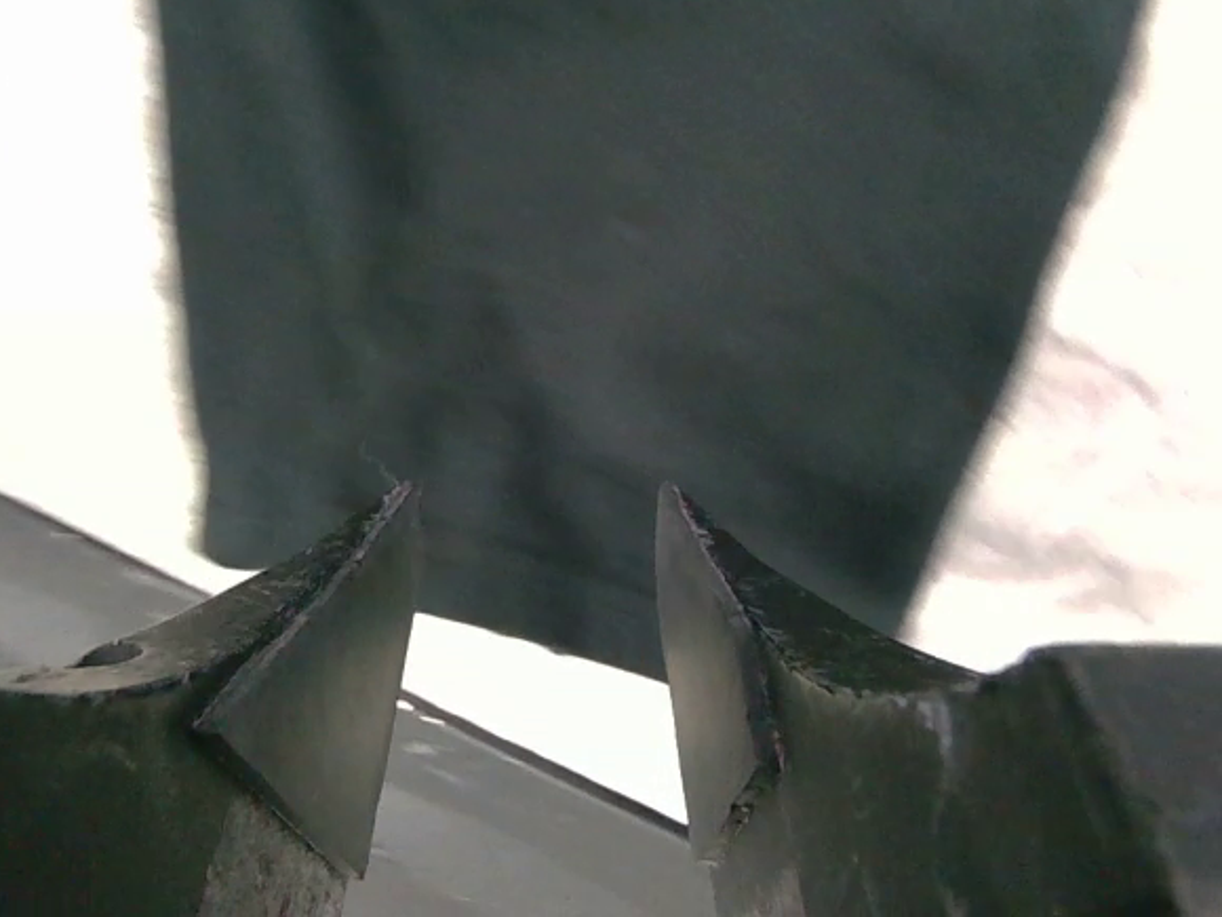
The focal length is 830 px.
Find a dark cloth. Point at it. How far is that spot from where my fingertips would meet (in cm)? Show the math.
Where the fingertips would meet: at (535, 509), depth ≈ 14.9 cm
Dark cloth: at (582, 205), depth ≈ 20.1 cm
Forward = object depth − fingertip depth = 20.1 − 14.9 = 5.2 cm
Right of the fingertips ≈ 1.0 cm
Down from the fingertips ≈ -6.7 cm
Distance = √(forward² + right² + down²) = √(5.2² + 1.0² + (-6.7)²) = 8.5 cm
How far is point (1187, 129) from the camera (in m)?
0.157
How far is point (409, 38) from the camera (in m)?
0.203
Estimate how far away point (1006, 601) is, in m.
0.193
